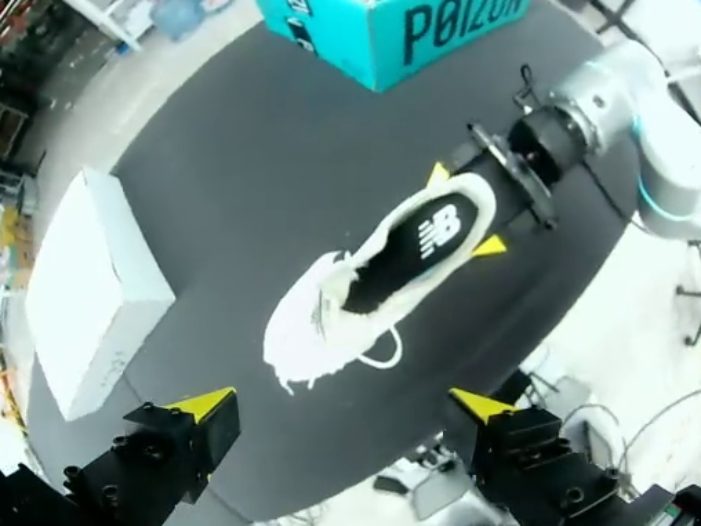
Input: i need the depth for the shoe at (x=373, y=276)
Give it in cm. Digits only.
Output: 32.0
Input: camera to the spot at pixel (x=331, y=435) distance pls
Give it in cm. Digits only.
Output: 33.3
Input: For this image, determine the depth of the spot at pixel (x=594, y=242). Give it in cm. Digits only.
Output: 30.8
